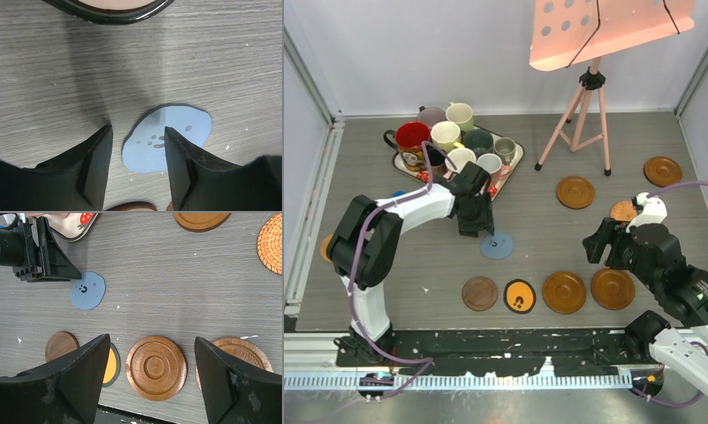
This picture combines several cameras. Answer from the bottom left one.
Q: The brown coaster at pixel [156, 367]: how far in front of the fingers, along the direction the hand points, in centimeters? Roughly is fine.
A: 6
